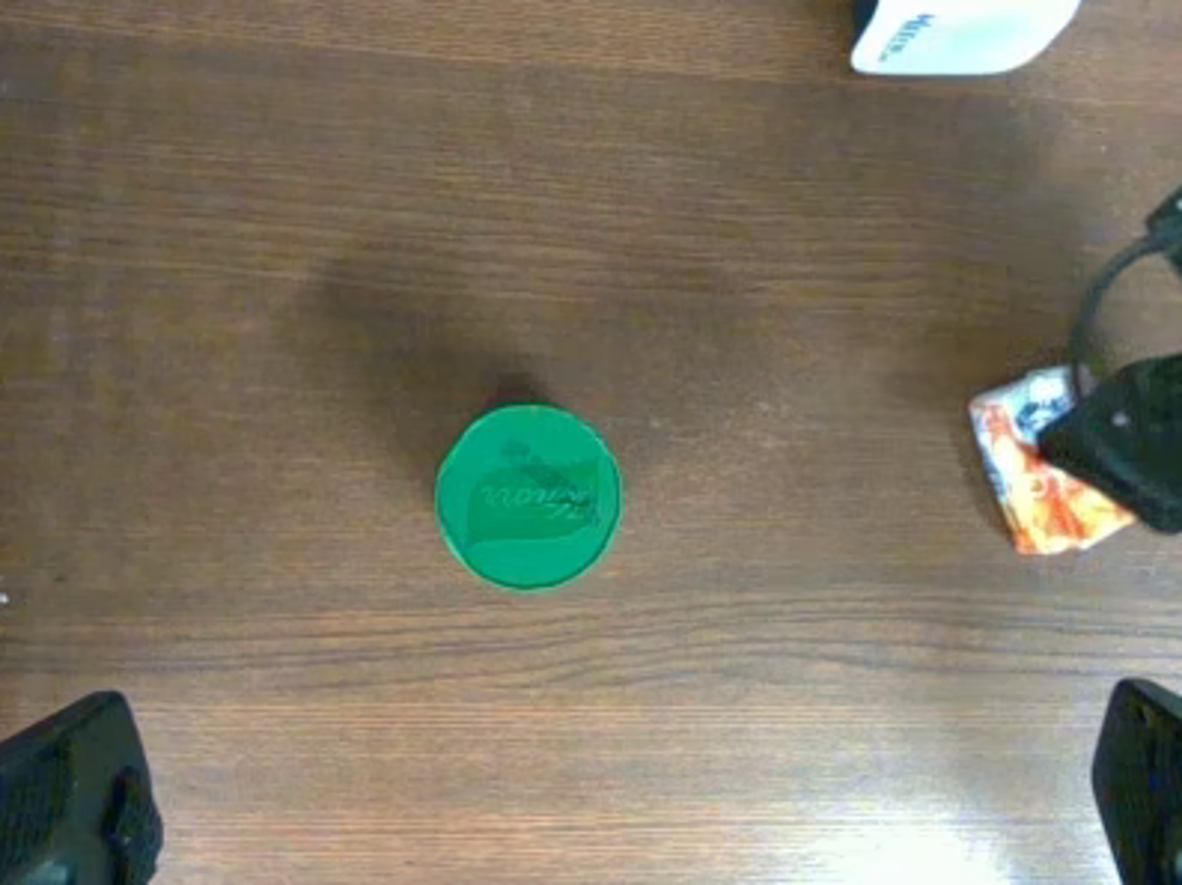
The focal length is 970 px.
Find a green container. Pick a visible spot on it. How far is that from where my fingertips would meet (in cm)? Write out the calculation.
Where the fingertips would meet: at (618, 740), depth ≈ 9.5 cm
Green container: at (528, 490), depth ≈ 34.0 cm
Forward = object depth − fingertip depth = 34.0 − 9.5 = 24.5 cm
Right of the fingertips ≈ -3.4 cm
Down from the fingertips ≈ -0.1 cm
Straight-line distance = √(forward² + right² + down²) = √(24.5² + (-3.4)² + (-0.1)²) = 24.7 cm
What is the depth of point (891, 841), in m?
0.441
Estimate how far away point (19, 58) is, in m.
0.399
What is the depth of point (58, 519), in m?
0.394
